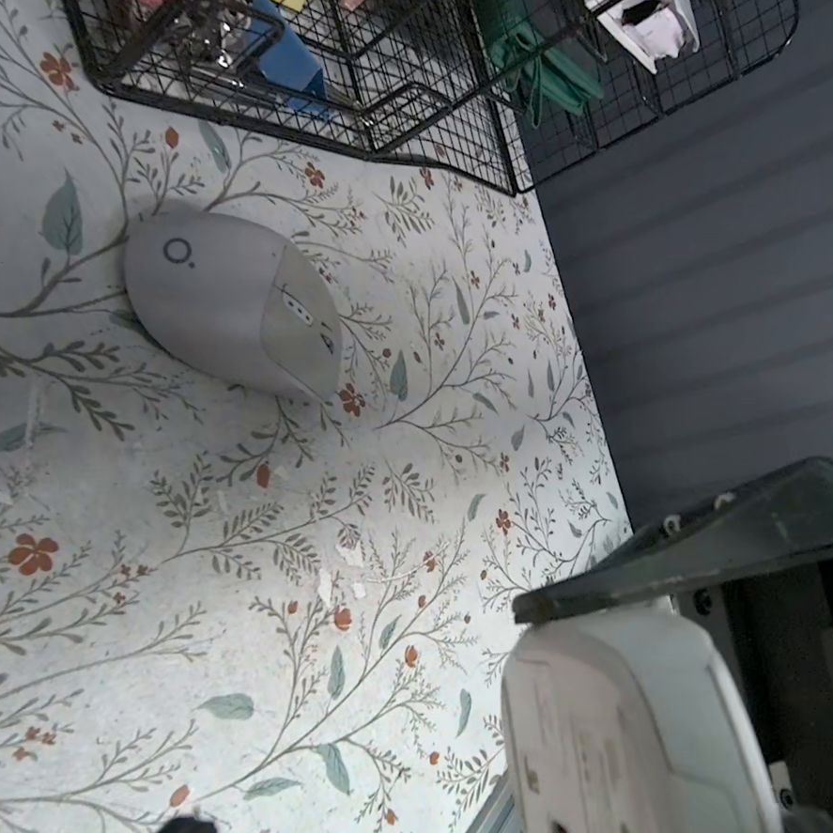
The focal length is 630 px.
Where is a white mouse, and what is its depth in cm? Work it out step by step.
Position in the image: (232, 297)
Edges: (125, 280), (341, 323)
Apparent size = √((341 - 125)² + (323 - 280)²) = 220 px
Physical size ≈ 9.5 cm
Depth = focal length · physical size / apparent size = 630 · 9.5 / 220 = 27.2 cm
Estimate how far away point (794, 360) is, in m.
0.650
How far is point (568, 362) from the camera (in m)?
0.640
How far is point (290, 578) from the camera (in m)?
0.303
